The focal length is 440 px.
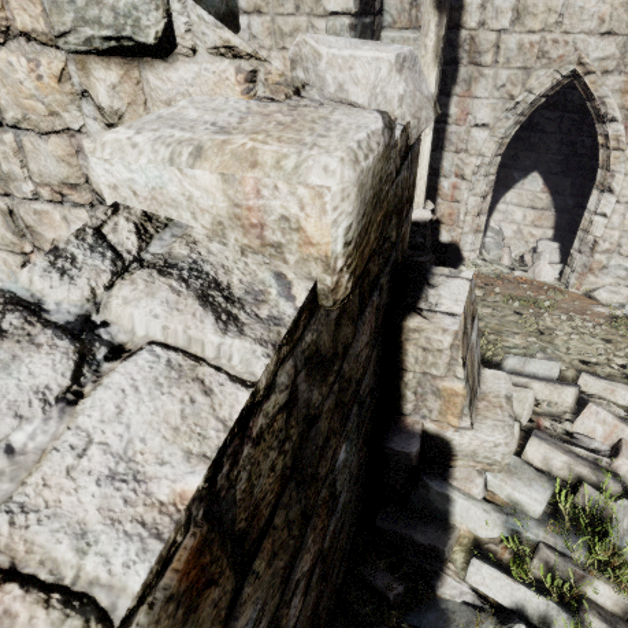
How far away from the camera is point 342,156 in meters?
1.15

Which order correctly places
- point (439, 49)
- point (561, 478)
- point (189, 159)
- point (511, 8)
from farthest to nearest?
point (511, 8)
point (439, 49)
point (561, 478)
point (189, 159)

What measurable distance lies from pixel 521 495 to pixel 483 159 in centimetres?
551

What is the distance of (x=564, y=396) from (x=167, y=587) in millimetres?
4327

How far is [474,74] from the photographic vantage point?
6.50 metres

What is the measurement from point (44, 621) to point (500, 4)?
7.59 m

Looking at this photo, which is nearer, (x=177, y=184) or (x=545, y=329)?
(x=177, y=184)

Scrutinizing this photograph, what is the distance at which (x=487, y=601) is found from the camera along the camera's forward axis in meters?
2.95

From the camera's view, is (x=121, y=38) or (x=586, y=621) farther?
(x=586, y=621)

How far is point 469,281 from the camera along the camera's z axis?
322cm

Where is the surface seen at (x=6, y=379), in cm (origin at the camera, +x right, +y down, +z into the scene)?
(-60, 13, 89)

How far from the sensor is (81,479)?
78 cm

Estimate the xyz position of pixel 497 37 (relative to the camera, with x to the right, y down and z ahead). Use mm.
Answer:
(2577, -3841, 6130)

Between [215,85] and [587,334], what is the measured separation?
543 cm

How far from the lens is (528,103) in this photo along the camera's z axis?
248 inches

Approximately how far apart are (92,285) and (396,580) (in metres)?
3.14

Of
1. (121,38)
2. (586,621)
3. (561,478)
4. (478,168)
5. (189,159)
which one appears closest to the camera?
(189,159)

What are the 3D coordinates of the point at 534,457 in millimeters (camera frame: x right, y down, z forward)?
(1847, 1204, 3509)

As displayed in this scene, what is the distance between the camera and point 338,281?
1.28 meters

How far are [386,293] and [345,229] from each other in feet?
4.83

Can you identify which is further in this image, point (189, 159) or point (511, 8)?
point (511, 8)

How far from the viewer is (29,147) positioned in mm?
3020

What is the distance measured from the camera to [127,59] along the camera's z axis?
2475 millimetres
